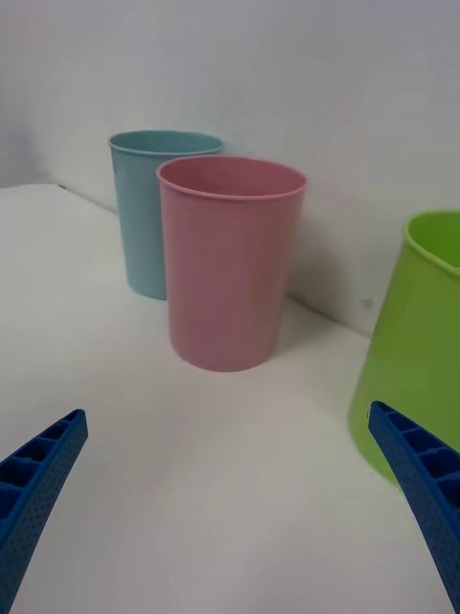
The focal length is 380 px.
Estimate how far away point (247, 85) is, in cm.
52.3
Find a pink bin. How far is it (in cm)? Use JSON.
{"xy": [230, 269], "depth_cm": 38.6}
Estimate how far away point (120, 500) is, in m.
0.33
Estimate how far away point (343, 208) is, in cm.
49.9
